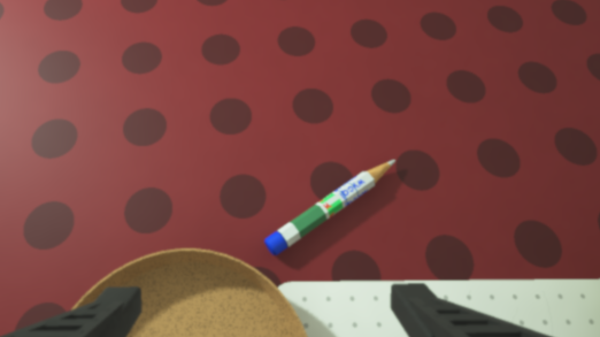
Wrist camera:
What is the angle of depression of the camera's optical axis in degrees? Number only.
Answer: 67
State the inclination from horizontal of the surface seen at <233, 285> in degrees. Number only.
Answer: 0
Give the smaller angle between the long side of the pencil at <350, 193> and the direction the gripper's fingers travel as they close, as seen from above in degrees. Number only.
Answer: 34
